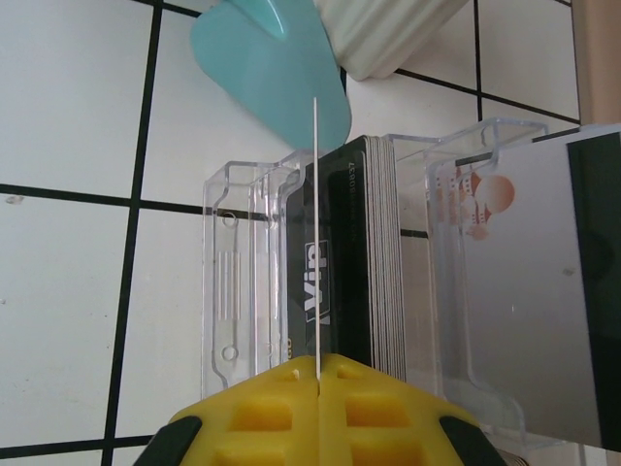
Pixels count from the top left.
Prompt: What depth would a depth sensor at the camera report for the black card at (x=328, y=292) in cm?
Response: The depth at the black card at (x=328, y=292) is 13.0 cm.

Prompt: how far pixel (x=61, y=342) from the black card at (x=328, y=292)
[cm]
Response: Going straight from pixel (x=61, y=342) to the black card at (x=328, y=292) covers 11.0 cm.

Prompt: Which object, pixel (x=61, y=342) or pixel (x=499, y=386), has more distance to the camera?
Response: In this photo, of pixel (x=61, y=342) and pixel (x=499, y=386), the more distant one is pixel (x=61, y=342).

